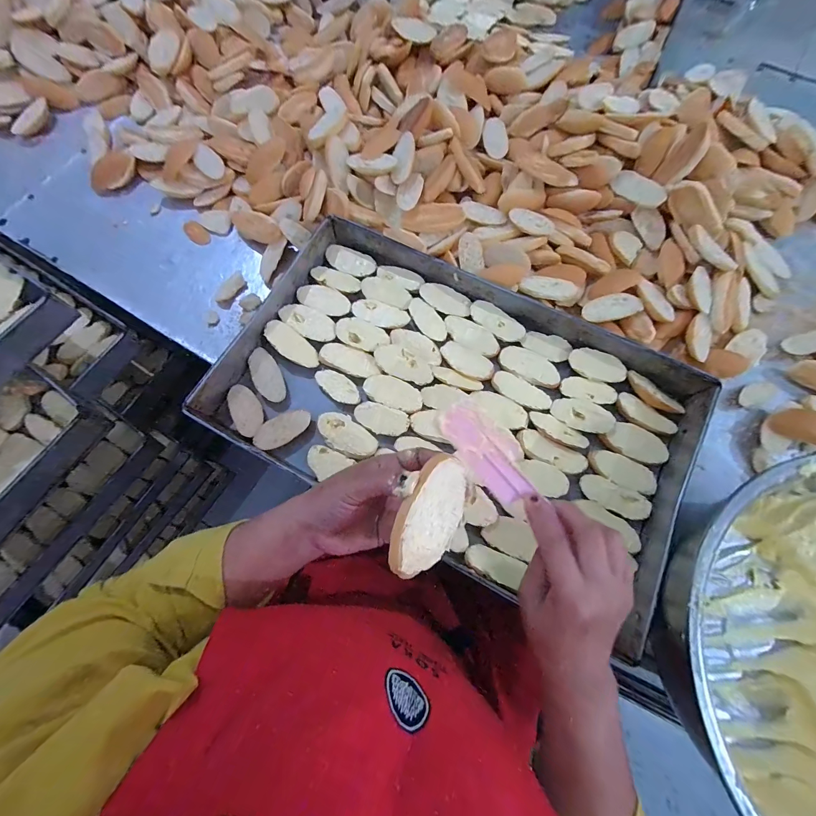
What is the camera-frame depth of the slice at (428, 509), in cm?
25.6
